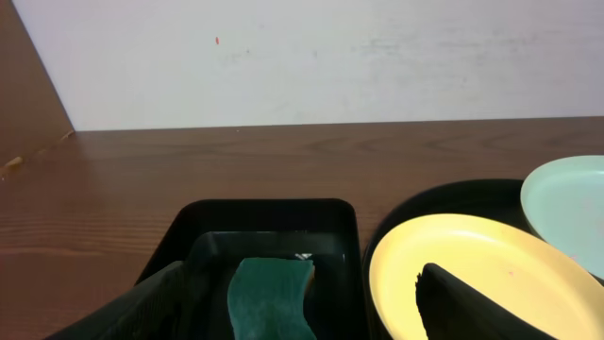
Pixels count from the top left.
1. Is the green sponge found to the left or right of the yellow plate @ (512, 267) in this wrist-cam image?
left
2. Quick check: if the gripper pushes 20 centimeters straight ahead, do the fingertips go beyond the green sponge? True or false?
true
